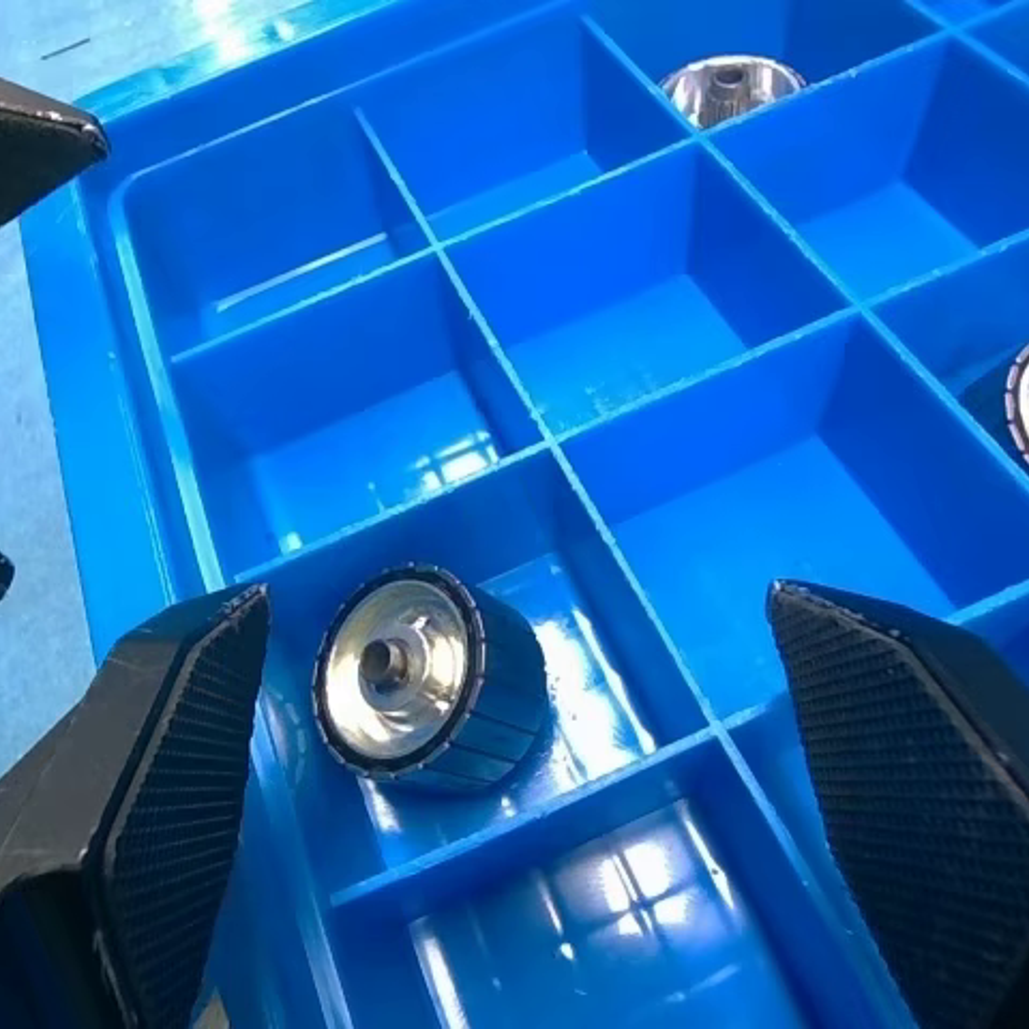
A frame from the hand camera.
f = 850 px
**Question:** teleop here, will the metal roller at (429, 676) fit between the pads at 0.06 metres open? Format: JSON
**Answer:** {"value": true}

